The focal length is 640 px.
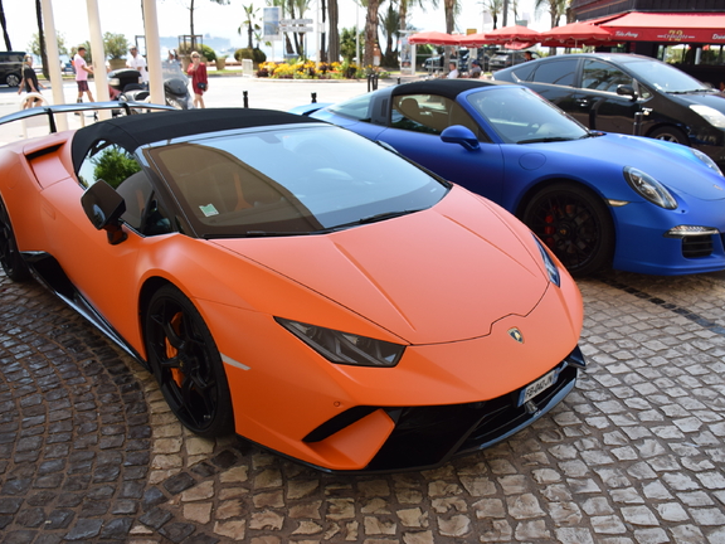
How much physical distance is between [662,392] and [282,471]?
1.87 meters

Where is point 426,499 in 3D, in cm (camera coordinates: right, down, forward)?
(24, 84, 237)

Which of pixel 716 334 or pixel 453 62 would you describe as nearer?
pixel 716 334

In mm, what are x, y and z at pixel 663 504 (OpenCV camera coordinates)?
(1103, 849, 2327)

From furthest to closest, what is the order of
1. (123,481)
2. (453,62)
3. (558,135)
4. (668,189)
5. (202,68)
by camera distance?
(453,62) > (202,68) > (558,135) > (668,189) > (123,481)

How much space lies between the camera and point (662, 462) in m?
2.56

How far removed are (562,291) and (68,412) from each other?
2295mm

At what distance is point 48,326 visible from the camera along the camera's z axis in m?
3.90

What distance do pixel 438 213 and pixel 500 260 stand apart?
1.42 ft

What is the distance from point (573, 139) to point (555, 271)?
254 centimetres

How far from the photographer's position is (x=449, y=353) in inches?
86.0

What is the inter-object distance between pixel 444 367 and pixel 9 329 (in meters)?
2.97

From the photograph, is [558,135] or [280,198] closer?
[280,198]

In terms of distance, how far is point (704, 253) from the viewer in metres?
4.22

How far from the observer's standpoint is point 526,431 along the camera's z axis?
277 cm

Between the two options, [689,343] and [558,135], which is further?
[558,135]

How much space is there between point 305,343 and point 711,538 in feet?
5.04

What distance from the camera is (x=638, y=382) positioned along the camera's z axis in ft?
10.4

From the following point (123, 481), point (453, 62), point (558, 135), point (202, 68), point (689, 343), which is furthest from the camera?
point (453, 62)

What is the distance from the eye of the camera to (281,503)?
92.9 inches

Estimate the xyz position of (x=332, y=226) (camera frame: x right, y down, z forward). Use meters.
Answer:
(-0.13, -0.20, 2.74)

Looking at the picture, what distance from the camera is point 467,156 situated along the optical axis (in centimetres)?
500

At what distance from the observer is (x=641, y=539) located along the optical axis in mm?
2161
